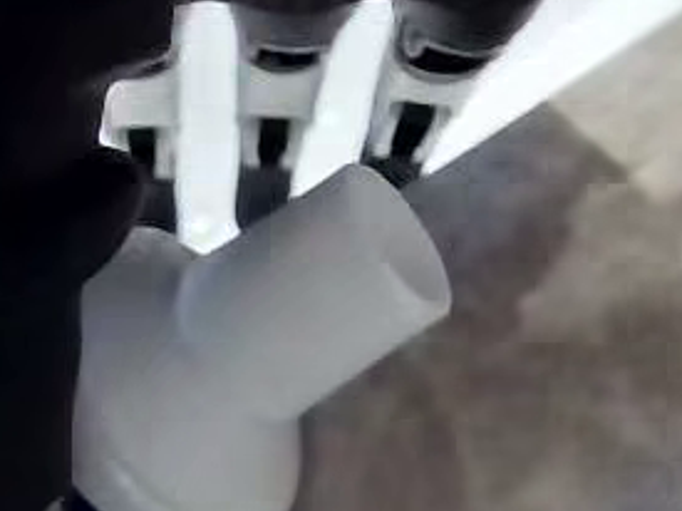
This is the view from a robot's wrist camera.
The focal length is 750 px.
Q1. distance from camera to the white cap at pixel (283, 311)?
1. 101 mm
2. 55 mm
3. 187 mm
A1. 1

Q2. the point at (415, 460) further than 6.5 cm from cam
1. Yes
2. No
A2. 1

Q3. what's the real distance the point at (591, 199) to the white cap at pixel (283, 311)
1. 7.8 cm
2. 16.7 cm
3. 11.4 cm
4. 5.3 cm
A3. 4

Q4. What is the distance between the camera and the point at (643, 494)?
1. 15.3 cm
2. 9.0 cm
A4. 2

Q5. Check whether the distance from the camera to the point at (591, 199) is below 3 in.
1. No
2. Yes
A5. 1

